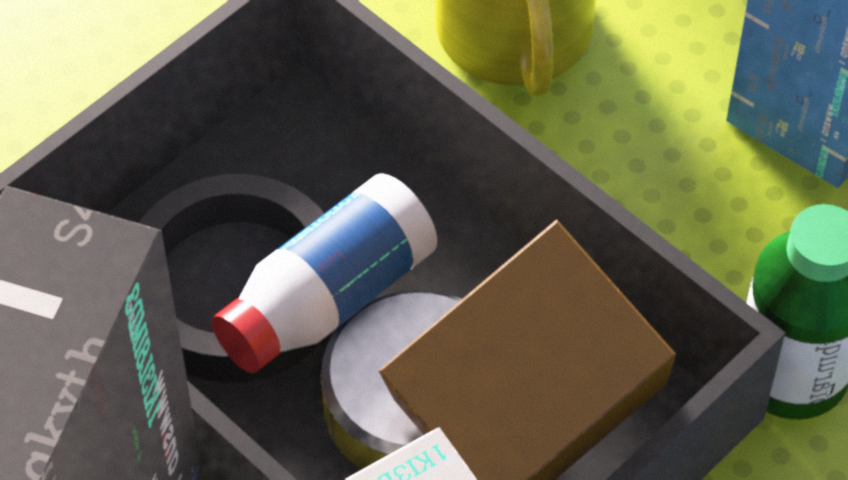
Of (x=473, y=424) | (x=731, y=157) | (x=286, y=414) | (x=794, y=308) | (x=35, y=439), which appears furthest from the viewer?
(x=731, y=157)

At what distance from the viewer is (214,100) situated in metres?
1.128

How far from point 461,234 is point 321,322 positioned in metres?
0.115

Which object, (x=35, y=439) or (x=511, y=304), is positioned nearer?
(x=35, y=439)

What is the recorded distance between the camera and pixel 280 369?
3.499 feet

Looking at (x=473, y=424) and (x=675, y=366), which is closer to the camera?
(x=473, y=424)

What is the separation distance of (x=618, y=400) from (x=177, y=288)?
0.852 ft

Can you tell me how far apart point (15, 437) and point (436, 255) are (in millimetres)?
331

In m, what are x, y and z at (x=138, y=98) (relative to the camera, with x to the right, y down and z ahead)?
(-0.130, -0.064, 1.075)

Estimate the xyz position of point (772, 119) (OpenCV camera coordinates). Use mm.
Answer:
(166, -57, 1122)

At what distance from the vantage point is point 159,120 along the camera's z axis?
43.35 inches

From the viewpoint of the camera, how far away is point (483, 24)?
1.127 metres

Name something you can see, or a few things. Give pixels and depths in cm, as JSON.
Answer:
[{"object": "box", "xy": [531, 364], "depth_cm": 92.6}]

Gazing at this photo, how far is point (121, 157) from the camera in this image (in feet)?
3.596

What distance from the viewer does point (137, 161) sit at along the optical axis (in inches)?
43.66

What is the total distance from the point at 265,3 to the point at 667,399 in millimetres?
263

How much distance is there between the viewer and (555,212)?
3.497 ft

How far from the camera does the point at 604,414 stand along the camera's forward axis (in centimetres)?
92.1
